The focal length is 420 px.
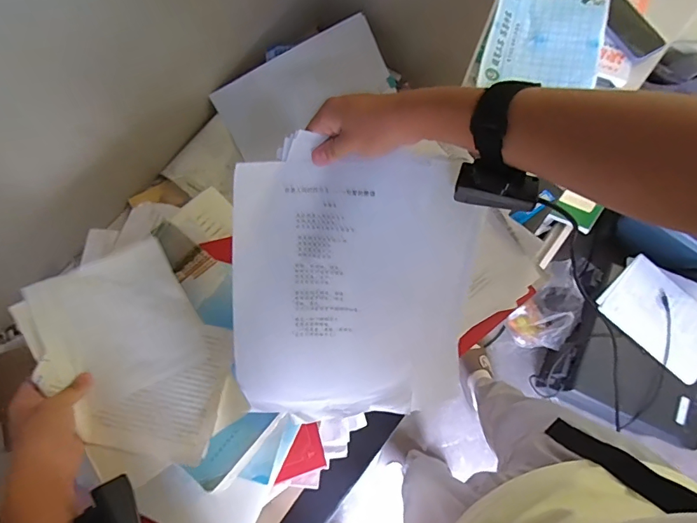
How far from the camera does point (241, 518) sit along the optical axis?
20.45 inches

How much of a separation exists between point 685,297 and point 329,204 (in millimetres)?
1233

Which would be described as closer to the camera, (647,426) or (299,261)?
(299,261)

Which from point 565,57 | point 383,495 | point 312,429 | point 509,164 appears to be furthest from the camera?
point 383,495

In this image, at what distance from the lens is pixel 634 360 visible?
1160 millimetres

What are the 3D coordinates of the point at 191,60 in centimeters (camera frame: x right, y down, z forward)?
(-25.0, -31.8, 66.4)

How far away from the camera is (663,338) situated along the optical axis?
116.8 centimetres

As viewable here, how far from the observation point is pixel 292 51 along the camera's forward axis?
2.362 ft

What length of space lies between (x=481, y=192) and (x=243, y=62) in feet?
1.776

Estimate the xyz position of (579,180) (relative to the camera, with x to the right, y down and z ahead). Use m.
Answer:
(0.171, -0.060, 0.314)

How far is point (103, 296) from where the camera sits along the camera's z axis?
1.661 ft

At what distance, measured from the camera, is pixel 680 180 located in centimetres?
26.6

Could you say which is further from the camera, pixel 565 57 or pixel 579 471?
pixel 565 57

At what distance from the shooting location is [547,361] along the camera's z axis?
133.7 centimetres

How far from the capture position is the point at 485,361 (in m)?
1.347

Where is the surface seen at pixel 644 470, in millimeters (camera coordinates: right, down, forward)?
(321, 227, 460)

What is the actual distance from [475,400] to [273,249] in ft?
3.447

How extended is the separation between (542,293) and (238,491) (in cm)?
115.0

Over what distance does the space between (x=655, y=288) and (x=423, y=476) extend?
897 millimetres

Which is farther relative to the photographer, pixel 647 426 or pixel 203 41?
pixel 647 426

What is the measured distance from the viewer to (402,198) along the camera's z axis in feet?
1.417

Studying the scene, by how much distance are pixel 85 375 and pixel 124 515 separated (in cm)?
18.4

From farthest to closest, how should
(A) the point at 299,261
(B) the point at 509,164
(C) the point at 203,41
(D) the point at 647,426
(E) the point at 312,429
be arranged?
(D) the point at 647,426
(C) the point at 203,41
(E) the point at 312,429
(A) the point at 299,261
(B) the point at 509,164
